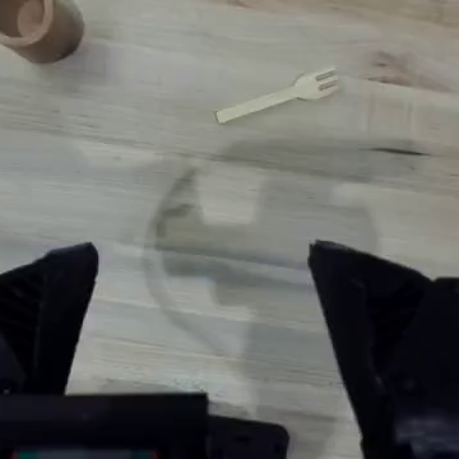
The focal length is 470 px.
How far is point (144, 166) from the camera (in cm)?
42.6
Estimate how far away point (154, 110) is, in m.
0.420
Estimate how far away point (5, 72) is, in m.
0.418
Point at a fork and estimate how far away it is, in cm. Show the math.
Position in the image: (278, 94)
Edge pixels: (215, 116), (338, 78)
Size in the image = sqrt((338 - 215)^2 + (116 - 78)^2) = 129 px
Physical size ≈ 11.4 cm
Distance = focal length * physical size / size in the image = 470 * 11.4 / 129 = 41.5 cm
